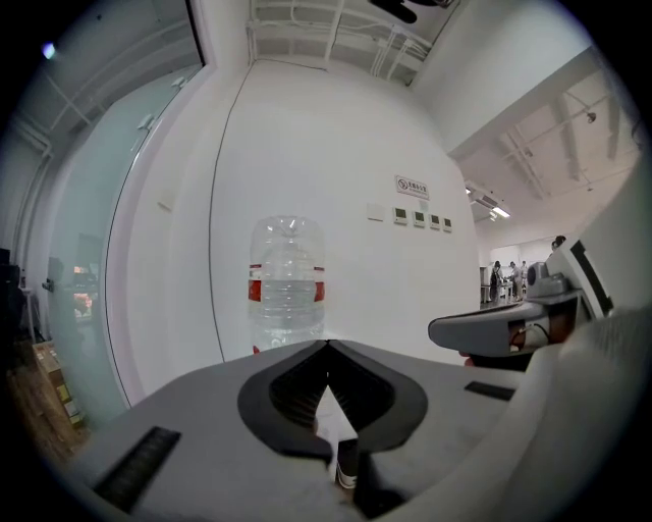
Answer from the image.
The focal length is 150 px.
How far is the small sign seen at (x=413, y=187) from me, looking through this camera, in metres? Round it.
0.85 m
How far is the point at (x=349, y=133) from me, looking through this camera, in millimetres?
798 mm
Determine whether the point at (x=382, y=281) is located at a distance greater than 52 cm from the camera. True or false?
True
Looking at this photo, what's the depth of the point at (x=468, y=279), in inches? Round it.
35 in
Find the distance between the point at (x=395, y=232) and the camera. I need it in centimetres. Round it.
78 cm
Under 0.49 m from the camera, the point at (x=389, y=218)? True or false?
False
